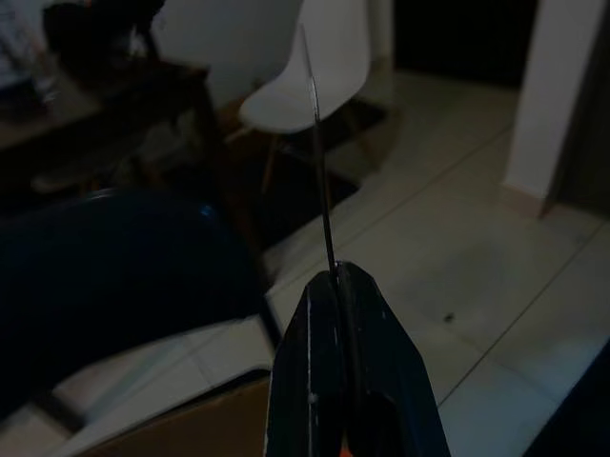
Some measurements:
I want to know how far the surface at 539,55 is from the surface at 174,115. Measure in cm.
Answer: ~95.3 cm
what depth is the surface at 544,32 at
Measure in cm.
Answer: ~99.5 cm
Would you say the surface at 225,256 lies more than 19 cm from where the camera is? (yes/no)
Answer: yes
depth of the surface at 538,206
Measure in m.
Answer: ~1.212 m
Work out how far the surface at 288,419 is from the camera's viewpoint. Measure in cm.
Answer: ~6.4 cm
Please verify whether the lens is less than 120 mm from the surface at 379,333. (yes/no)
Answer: yes
